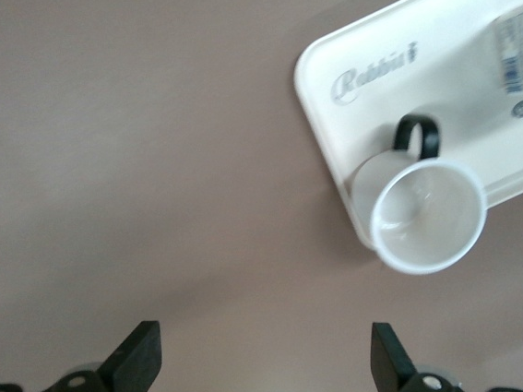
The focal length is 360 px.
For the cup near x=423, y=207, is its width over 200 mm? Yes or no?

No

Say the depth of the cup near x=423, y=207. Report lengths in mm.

Roughly 373 mm.

